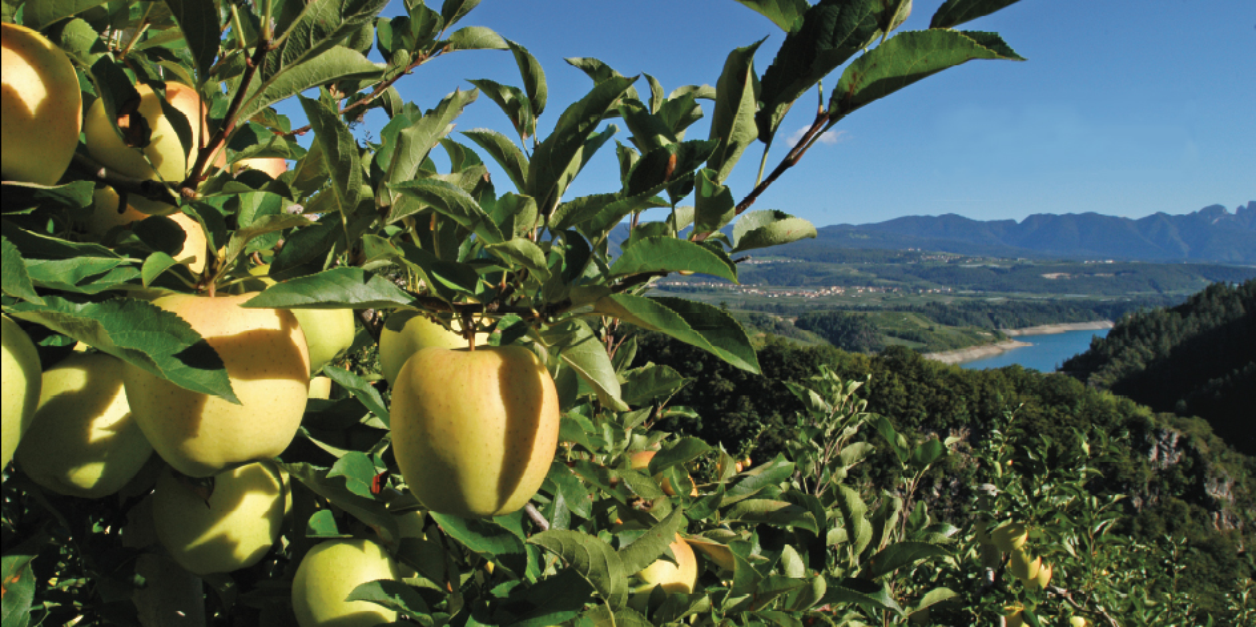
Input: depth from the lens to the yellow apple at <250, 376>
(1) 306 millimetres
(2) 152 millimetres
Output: 1
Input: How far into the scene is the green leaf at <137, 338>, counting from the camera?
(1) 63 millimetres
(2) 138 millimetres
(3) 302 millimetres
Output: 3
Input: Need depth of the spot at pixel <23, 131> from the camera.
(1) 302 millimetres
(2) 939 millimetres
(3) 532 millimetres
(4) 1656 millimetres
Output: 1
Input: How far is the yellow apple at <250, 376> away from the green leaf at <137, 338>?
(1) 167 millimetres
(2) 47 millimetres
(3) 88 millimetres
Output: 2
